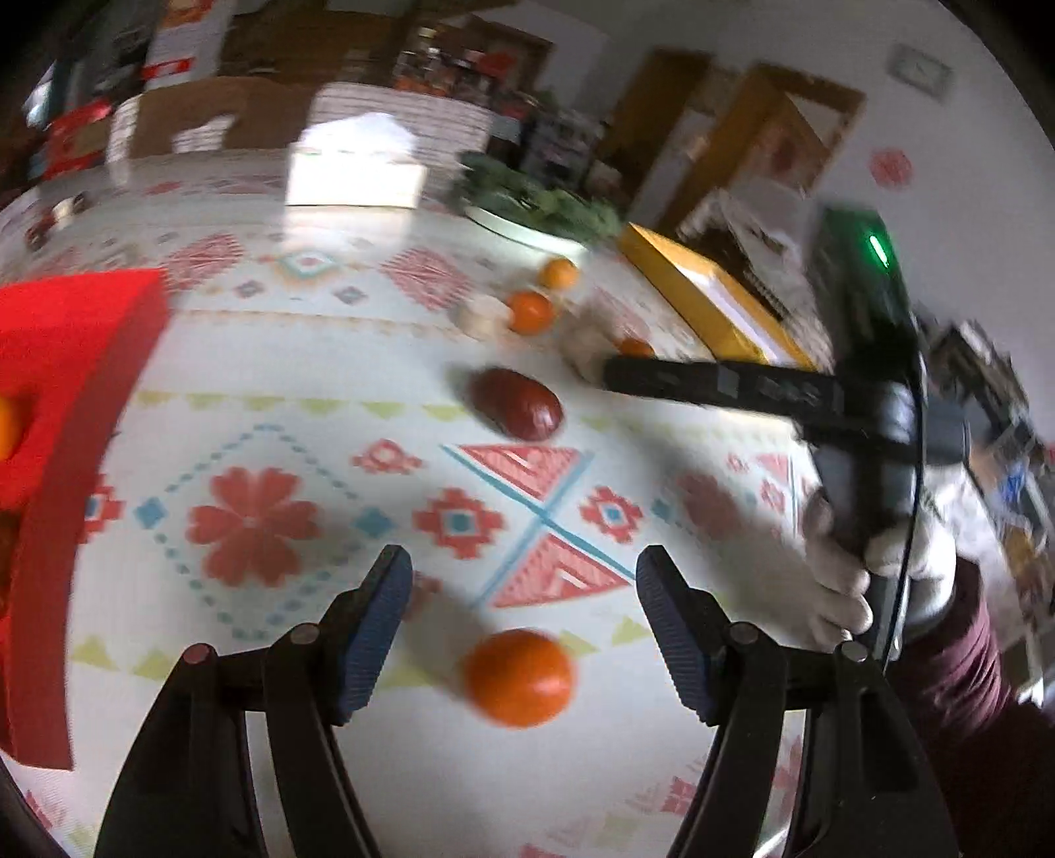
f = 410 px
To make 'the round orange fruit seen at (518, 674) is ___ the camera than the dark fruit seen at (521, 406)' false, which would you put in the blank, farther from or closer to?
Farther from

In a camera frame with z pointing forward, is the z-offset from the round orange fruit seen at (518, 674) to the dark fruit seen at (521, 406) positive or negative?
Positive

